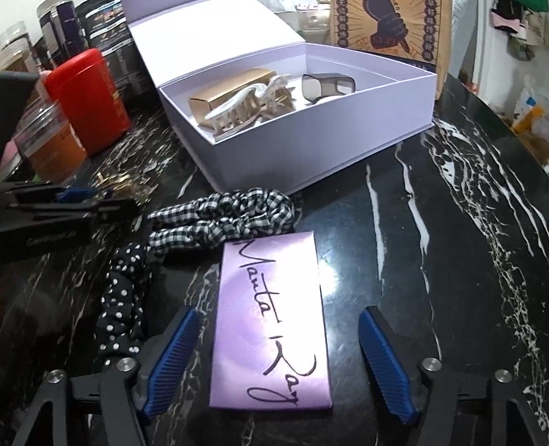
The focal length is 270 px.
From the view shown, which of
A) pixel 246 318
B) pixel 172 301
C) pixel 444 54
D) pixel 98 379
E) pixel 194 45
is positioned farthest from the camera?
pixel 194 45

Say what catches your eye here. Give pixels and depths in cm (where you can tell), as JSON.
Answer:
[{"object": "dotted black scrunchie", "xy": [123, 301], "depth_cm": 12.5}, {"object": "brown printed bag", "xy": [389, 0]}, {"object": "checked scrunchie", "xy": [223, 218], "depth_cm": 14.7}, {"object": "flat purple case", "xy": [271, 327], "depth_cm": 10.9}]

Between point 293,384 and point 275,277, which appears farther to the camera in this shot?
point 275,277

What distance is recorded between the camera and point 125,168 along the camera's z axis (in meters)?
0.270

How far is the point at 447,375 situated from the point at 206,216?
0.140m

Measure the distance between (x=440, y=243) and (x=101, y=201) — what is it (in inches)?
9.04

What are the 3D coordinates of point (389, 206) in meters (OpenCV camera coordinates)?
(0.076, -0.012, 0.165)

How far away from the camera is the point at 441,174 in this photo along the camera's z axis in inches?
7.07

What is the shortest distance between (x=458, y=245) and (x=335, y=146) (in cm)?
10.6

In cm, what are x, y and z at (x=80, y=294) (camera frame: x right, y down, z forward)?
(-14.5, 5.1, 15.7)

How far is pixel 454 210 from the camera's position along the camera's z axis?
0.154 metres

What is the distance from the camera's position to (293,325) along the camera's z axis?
108 millimetres

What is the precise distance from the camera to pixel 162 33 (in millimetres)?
308

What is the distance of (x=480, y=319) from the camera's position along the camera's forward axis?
0.102m

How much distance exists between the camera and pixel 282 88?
237 millimetres

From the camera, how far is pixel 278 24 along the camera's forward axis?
0.334m

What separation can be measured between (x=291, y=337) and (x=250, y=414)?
0.137ft

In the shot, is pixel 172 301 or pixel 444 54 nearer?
pixel 172 301
